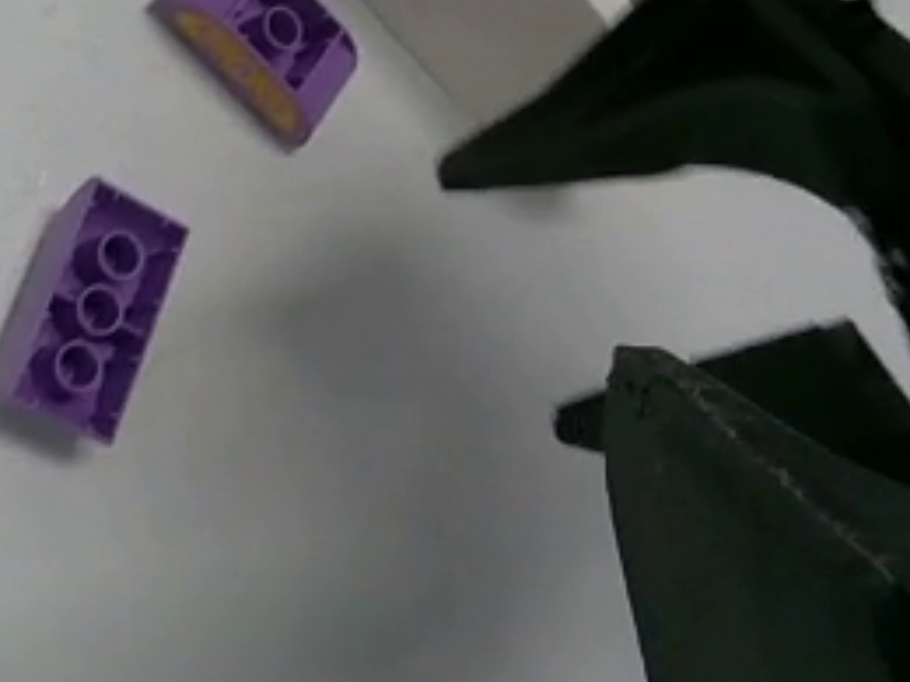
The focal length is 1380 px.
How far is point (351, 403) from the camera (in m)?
0.422
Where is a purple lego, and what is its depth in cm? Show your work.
Location: (82, 320)
Endpoints: (47, 413), (132, 198)
Span in the image = sqrt((132 - 47)^2 + (413 - 198)^2) = 231 px
Physical span ≈ 6.1 cm
Depth = focal length * physical span / span in the image = 1380 * 6.1 / 231 = 36.4 cm
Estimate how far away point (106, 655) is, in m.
0.364
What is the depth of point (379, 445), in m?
0.426
